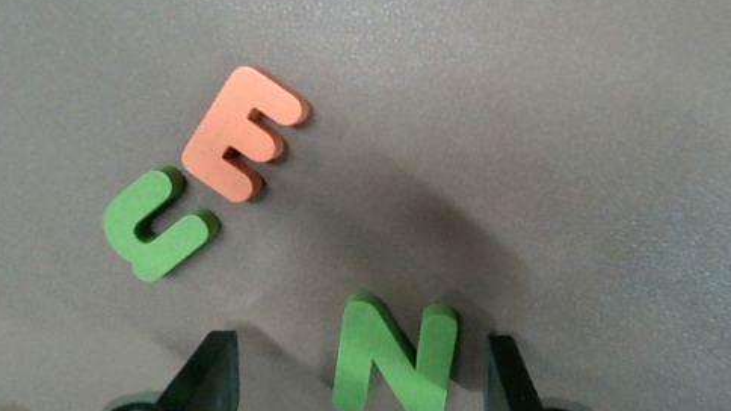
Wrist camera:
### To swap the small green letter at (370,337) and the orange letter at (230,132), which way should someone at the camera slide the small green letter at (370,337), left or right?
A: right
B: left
B

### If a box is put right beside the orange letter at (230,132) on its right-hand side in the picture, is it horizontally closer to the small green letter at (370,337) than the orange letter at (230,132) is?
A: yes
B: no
A

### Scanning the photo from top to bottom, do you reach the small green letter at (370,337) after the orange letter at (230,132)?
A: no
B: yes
B

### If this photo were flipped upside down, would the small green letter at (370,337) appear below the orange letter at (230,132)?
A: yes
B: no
B

